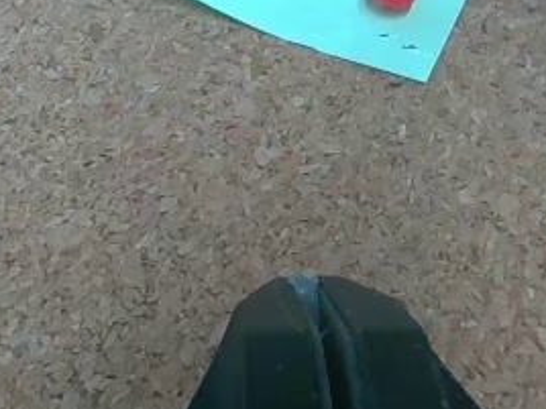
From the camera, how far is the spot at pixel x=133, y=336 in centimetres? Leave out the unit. 10.3
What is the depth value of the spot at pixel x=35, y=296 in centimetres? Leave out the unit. 10.6
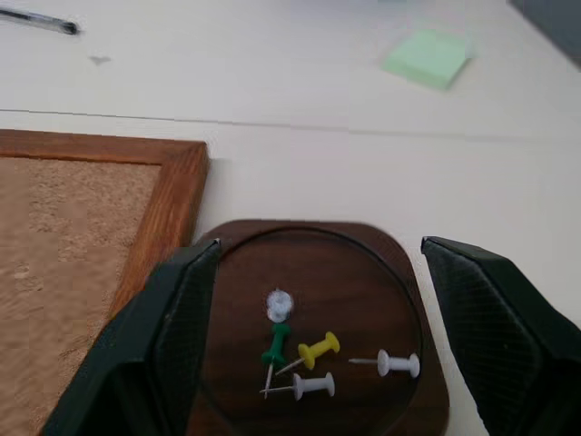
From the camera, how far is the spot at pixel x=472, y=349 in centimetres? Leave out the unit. 7.7
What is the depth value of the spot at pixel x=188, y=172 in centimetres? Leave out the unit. 17.4
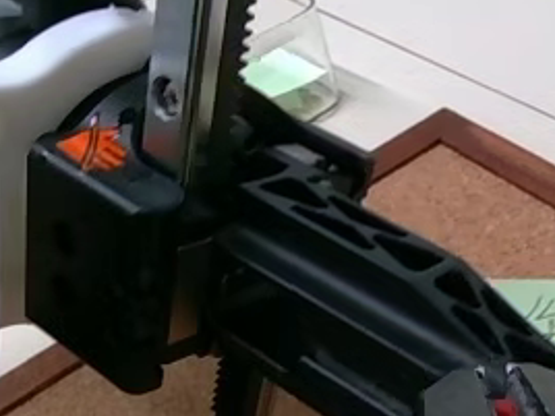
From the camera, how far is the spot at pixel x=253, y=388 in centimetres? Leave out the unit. 16.8
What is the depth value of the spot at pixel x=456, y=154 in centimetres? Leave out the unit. 34.2
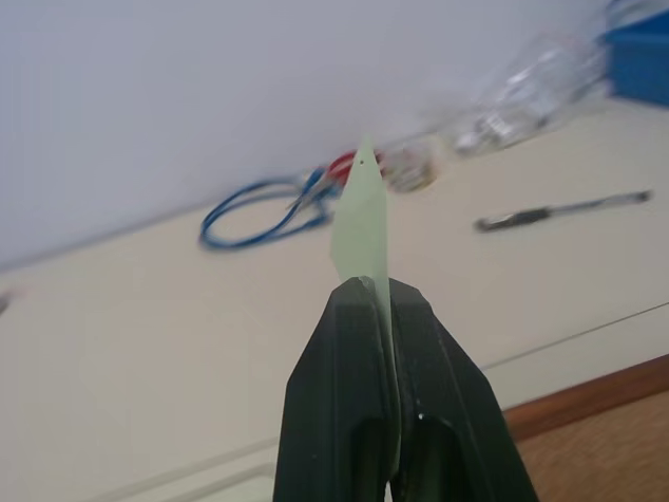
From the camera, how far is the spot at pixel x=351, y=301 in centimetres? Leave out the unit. 8.0
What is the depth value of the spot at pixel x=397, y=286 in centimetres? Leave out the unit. 8.4
